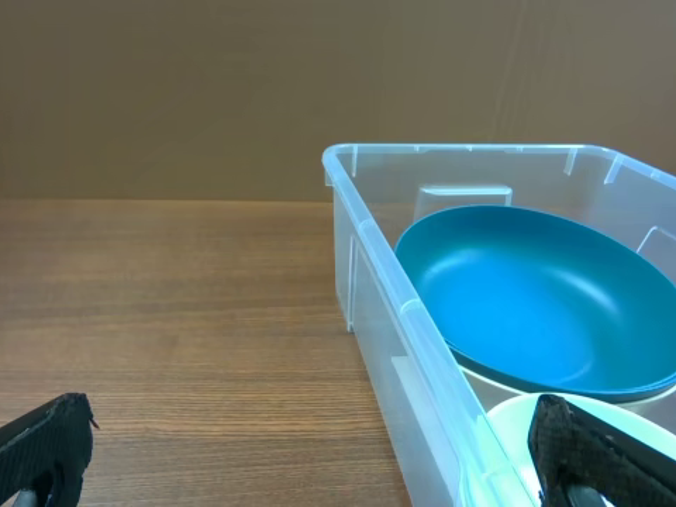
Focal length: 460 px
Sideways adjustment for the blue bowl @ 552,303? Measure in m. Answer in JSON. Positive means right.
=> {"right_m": 0.199}
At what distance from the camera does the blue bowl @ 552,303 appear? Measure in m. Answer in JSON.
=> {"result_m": 0.379}
